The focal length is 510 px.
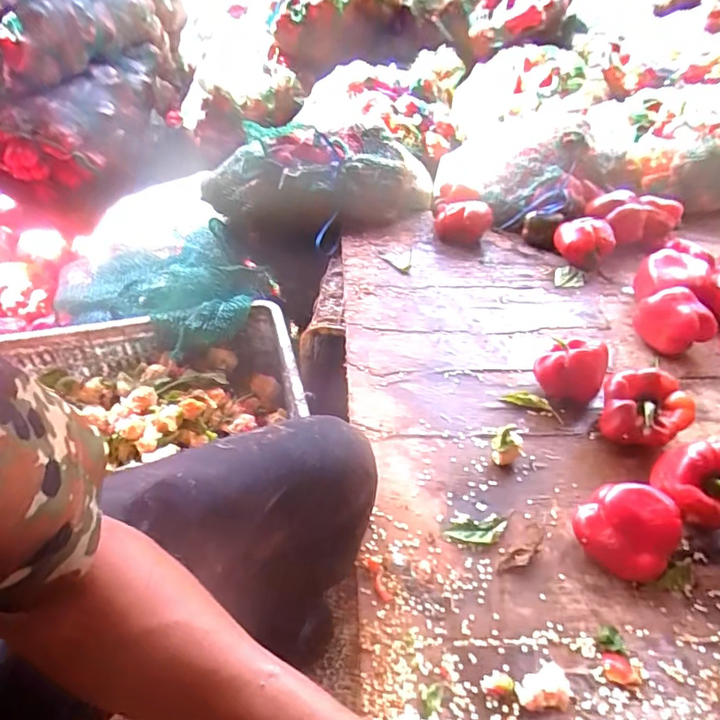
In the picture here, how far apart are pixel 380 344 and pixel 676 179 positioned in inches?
33.89

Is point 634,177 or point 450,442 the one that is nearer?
point 450,442

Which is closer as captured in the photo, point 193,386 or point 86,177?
point 193,386

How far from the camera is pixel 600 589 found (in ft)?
1.639

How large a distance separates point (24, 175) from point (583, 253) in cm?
143.0

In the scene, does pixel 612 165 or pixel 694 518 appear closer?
pixel 694 518

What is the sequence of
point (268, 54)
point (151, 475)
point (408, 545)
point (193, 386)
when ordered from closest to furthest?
point (151, 475), point (408, 545), point (193, 386), point (268, 54)

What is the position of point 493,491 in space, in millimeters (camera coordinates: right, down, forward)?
(151, 148, 573)

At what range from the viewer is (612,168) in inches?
43.43

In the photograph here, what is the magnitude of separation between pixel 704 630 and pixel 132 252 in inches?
43.74

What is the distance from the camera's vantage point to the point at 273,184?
0.973m

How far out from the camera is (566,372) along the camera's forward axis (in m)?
0.655

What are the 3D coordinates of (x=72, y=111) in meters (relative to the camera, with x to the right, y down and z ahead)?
(-0.773, -0.668, 1.369)

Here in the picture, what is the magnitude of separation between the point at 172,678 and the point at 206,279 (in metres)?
0.751

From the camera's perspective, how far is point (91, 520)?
0.956ft

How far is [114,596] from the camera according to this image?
29.6 centimetres

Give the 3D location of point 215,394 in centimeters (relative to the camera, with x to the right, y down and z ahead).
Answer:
(-24.5, 5.9, 86.4)

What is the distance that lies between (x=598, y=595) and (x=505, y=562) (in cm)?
9.1

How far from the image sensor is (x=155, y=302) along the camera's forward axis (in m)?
0.943

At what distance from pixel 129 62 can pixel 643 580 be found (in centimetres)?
195.9

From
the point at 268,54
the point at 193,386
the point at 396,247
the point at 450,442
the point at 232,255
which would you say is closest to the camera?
the point at 450,442

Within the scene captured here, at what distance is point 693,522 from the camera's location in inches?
21.42

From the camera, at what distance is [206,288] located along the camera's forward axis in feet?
3.081
